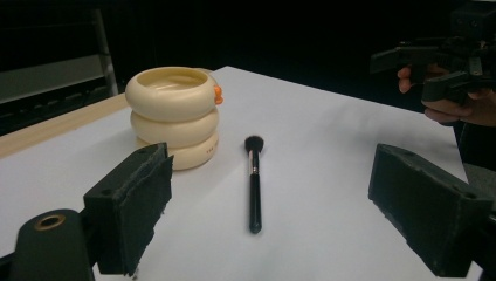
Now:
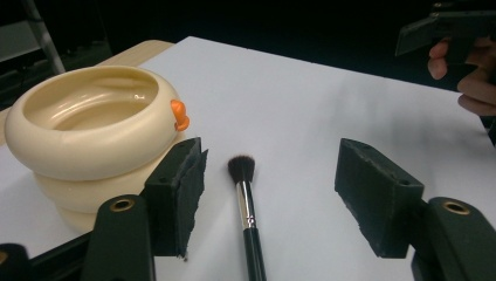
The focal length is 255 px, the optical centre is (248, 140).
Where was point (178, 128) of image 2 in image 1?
[216, 101]
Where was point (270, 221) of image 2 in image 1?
[270, 177]
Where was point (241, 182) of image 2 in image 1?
[252, 150]
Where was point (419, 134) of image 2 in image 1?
[398, 141]
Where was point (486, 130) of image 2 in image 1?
[456, 143]
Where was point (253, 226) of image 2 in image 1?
[256, 173]
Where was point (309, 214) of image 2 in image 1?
[298, 176]
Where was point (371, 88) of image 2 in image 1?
[367, 109]
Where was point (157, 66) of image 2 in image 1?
hidden
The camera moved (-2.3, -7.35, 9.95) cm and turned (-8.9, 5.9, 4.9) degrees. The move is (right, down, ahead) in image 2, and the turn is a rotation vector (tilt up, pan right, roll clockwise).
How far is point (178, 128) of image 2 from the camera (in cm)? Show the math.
In image 1: (216, 101)
Lens distortion: small
With the camera's turn undone = (216, 101) rotated by (8.9, -5.9, -4.9) degrees = (182, 62)
Parallax in y = 62 − 128 = -66 px
Pixels from centre = 62 − 140 = -78 px
Depth = (focal length × move down − pixels from centre × move ahead) ÷ parallax = (255 × (-7.35) − (-78) × 9.95) ÷ (-66) = (-1874.25 − (-776.1)) ÷ (-66) = -1098.15 ÷ (-66) = 16.6 cm
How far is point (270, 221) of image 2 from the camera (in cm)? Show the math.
In image 1: (270, 177)
Lens distortion: small
With the camera's turn undone = (270, 177) rotated by (8.9, -5.9, -4.9) degrees = (245, 136)
Parallax in y = 136 − 221 = -85 px
Pixels from centre = 136 − 140 = -4 px
Depth = (focal length × move down − pixels from centre × move ahead) ÷ parallax = (255 × (-7.35) − (-4) × 9.95) ÷ (-85) = (-1874.25 − (-39.8)) ÷ (-85) = -1834.45 ÷ (-85) = 21.6 cm
